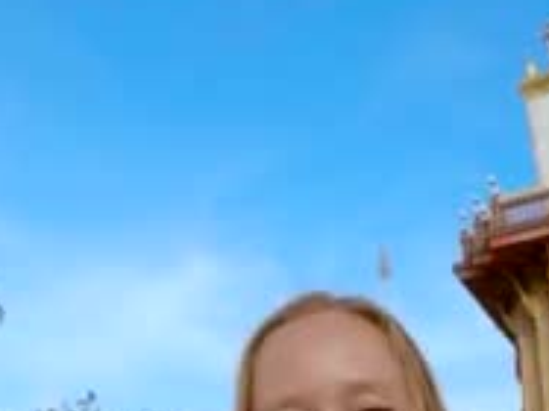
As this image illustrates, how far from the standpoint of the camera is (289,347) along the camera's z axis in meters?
1.59

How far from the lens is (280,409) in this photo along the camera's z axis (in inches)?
61.7

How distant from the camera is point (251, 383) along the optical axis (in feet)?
5.40

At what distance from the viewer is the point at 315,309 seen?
165cm

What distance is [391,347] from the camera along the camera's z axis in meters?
1.59

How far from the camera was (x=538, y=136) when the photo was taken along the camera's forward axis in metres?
27.9
